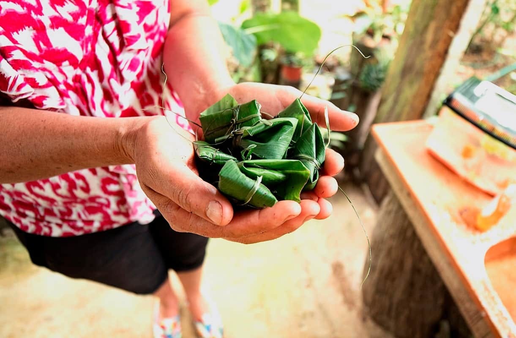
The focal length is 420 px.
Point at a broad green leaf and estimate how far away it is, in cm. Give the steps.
Location: (285, 31)
Edge pixels: (244, 21), (319, 39)
Size in pixels = sqrt((319 - 244)^2 + (39 - 21)^2) = 77 px
Real size: about 26.4 cm
Distance from the camera = focal length * real size / size in pixels = 420 * 26.4 / 77 = 144.0 cm
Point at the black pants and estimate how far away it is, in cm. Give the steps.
Location: (119, 254)
Edge pixels: (29, 254), (204, 254)
Size in pixels = 204 - 29 = 175 px
Real size: about 36.0 cm
Distance from the camera = focal length * real size / size in pixels = 420 * 36.0 / 175 = 86.4 cm
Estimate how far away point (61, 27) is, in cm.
58.8
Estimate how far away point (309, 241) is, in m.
1.512
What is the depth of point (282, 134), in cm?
62.8
